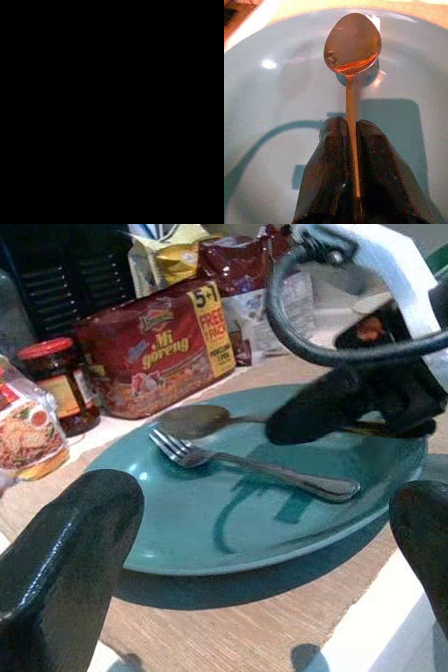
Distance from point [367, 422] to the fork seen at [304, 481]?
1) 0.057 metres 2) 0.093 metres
1
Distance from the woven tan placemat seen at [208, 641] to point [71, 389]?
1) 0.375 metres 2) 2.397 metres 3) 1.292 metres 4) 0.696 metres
1
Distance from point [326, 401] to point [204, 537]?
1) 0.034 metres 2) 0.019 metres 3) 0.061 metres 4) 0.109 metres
4
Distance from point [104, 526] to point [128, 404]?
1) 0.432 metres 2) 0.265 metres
1
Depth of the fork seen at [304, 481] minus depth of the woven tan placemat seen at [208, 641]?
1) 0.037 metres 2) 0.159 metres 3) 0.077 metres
3
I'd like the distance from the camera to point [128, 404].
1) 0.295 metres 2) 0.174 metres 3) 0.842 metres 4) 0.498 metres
4
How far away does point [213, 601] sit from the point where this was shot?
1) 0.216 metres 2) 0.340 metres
1
